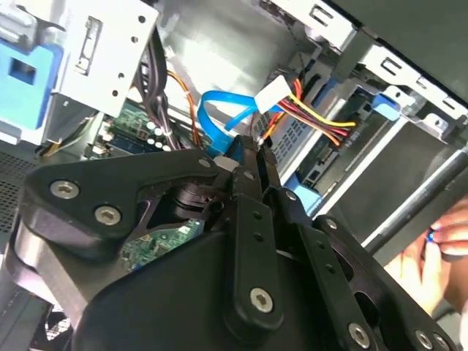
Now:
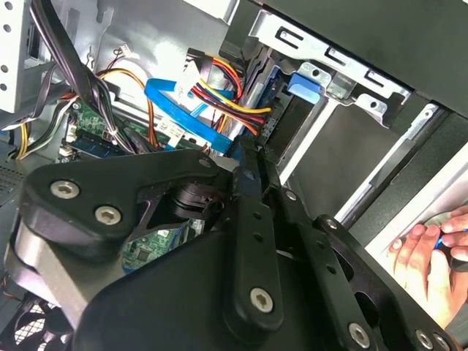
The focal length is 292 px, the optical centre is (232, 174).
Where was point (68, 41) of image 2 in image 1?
[161, 48]
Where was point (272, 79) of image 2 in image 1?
[351, 96]
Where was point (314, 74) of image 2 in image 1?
[397, 95]
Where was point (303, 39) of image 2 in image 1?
[401, 68]
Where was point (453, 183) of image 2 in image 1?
hidden
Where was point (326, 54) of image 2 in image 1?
[416, 81]
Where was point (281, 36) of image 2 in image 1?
[385, 64]
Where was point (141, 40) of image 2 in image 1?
[185, 43]
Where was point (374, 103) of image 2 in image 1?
[438, 121]
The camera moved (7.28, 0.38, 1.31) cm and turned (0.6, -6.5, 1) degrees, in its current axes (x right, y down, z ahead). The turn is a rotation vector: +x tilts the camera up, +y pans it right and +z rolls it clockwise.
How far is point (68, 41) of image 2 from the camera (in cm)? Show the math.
Match in image 1: (161, 48)
Lens distortion: small
With the camera's turn undone = (161, 48) rotated by (-0.6, 6.5, -1) degrees = (193, 55)
Shift in x = 193 - 68 = 125 px
Pixels from centre = 193 - 232 = -39 px
Depth = (focal length * move right - pixels from centre * move ahead) / shift = (292 * 7.28 - (-39) * 1.31) / 125 = (2125.76 - (-51.09)) / 125 = 2176.85 / 125 = 17.4 cm
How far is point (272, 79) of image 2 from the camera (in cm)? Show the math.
Match in image 1: (351, 96)
Lens distortion: small
With the camera's turn undone = (351, 96) rotated by (-0.6, 6.5, -1) degrees = (390, 93)
Shift in x = 390 - 272 = 118 px
Pixels from centre = 390 - 232 = 158 px
Depth = (focal length * move right - pixels from centre * move ahead) / shift = (292 * 7.28 - 158 * 1.31) / 118 = (2125.76 - 206.98) / 118 = 1918.78 / 118 = 16.3 cm
